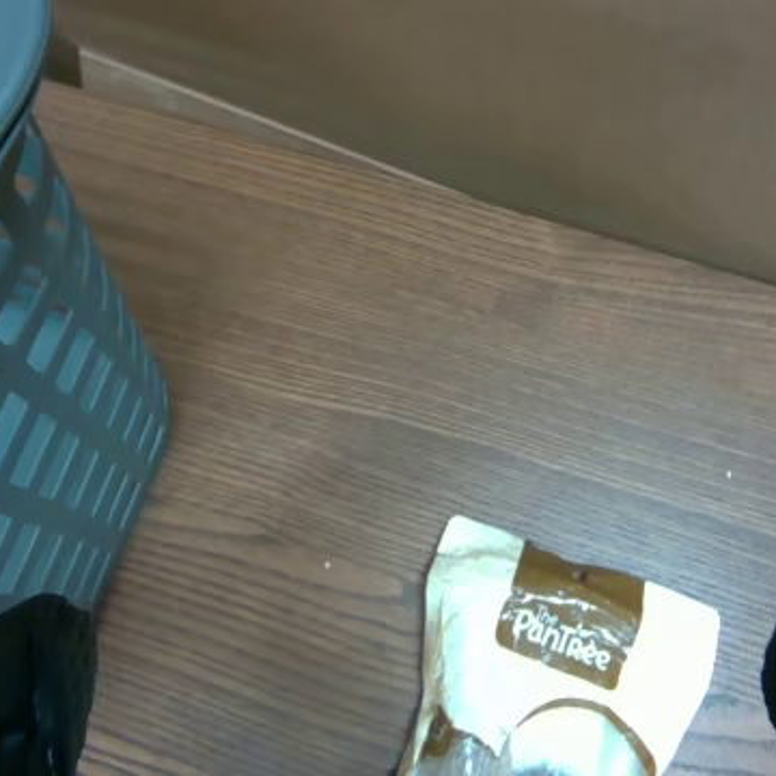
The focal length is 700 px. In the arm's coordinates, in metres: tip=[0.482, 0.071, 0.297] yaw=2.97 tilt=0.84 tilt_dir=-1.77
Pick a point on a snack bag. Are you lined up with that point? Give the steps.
Snack bag: pixel (572, 649)
Spot straight below the gripper: (400, 660)
Gap right in the picture ≈ 0.087 m
Gap up in the picture ≈ 0.005 m
Picture right, in the arm's axes = (cos(yaw), sin(yaw)) = (cos(2.97), sin(2.97)) = (-0.985, 0.171)
Picture up, in the arm's axes = (-sin(yaw), cos(yaw)) = (-0.171, -0.985)
Move = gap right * picture right + gap up * picture up = 0.087 * (-0.985, 0.171) + 0.005 * (-0.171, -0.985) = (-0.087, 0.010) m
New position = tip + move = (0.482, 0.071) + (-0.087, 0.010) = (0.395, 0.081) m
Distance to move = sqrt((-0.087)^2 + 0.010^2) = 0.088 m
Lined up (within 0.02 m)? 0.088 >= 0.02, so no
